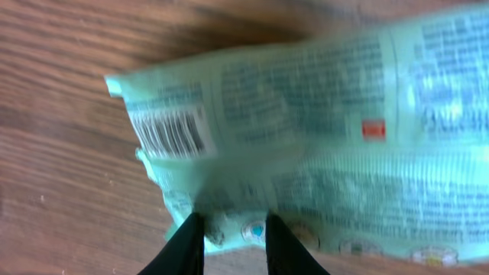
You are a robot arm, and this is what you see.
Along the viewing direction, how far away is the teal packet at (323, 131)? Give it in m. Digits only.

0.081

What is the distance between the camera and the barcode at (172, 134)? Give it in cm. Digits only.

8.5

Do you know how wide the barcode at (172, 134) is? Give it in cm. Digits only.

1.6

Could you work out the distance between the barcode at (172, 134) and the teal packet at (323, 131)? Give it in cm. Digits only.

5.1

